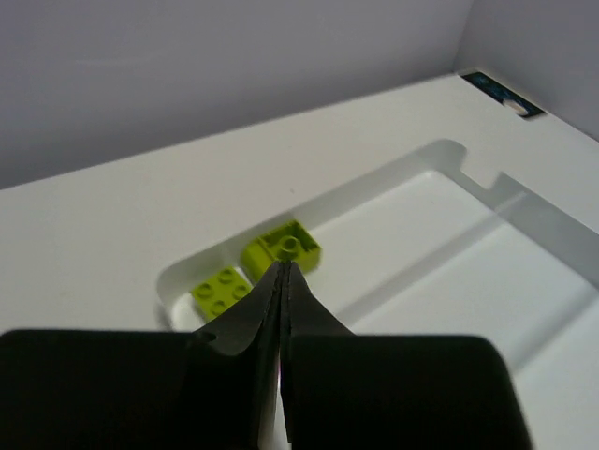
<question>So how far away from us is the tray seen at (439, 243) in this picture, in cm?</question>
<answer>28.0 cm from the camera.</answer>
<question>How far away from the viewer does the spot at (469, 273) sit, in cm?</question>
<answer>Its depth is about 26.2 cm.</answer>
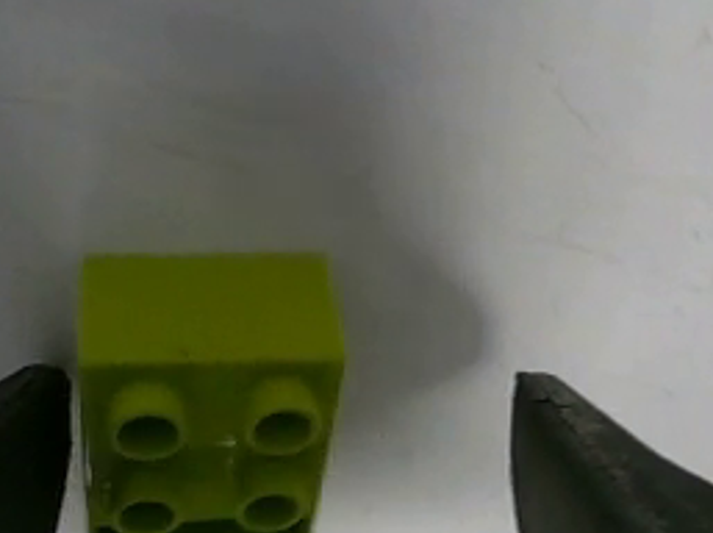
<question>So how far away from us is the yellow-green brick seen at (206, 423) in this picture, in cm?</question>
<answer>13.1 cm from the camera.</answer>
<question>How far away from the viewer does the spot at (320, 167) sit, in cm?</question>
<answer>Its depth is about 13.5 cm.</answer>
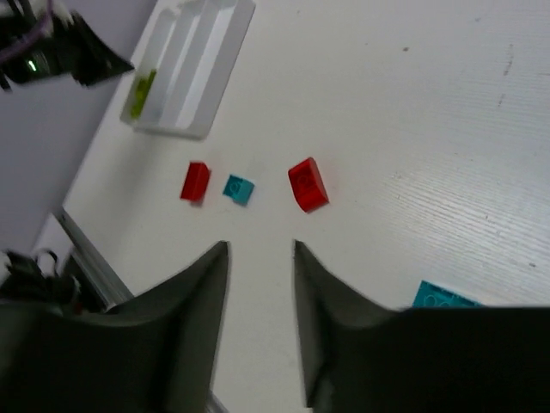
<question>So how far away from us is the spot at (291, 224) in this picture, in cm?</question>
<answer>42.0 cm from the camera.</answer>
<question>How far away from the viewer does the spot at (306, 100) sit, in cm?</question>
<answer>Its depth is about 46.0 cm.</answer>
